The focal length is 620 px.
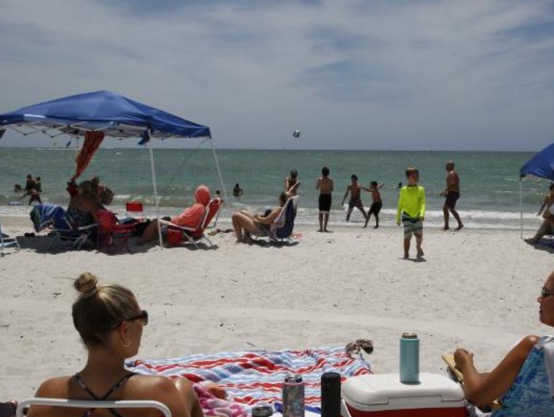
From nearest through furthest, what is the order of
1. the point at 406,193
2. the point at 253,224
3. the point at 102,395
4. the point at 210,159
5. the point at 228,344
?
the point at 102,395, the point at 228,344, the point at 406,193, the point at 253,224, the point at 210,159

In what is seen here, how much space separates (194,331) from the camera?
525cm

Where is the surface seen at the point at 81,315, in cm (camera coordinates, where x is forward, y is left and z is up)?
(204, 64, -35)

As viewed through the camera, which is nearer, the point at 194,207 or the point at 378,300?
the point at 378,300

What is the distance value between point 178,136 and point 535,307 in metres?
6.38

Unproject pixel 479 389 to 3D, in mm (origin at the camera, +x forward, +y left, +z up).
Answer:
(2559, -841, -752)

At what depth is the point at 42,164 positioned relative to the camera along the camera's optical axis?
49401mm

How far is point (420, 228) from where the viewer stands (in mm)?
8732

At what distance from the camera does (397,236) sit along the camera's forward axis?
1172cm

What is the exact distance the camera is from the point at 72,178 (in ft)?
36.9

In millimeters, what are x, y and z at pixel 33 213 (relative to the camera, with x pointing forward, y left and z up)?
(10361, 4032, -87)

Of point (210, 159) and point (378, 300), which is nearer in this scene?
point (378, 300)

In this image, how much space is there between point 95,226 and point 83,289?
7.74 metres

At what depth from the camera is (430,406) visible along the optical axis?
8.28 ft

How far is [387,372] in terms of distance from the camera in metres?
4.27

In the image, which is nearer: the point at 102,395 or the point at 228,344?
the point at 102,395

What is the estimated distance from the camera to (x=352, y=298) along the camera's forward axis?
6599 mm

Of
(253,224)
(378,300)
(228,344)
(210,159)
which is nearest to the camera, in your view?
(228,344)

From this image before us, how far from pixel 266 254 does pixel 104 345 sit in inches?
285

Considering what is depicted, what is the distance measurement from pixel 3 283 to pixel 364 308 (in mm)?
4115

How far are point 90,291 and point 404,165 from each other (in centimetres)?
5927

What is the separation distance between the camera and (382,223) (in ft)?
51.7

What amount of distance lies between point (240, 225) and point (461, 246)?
3628 mm
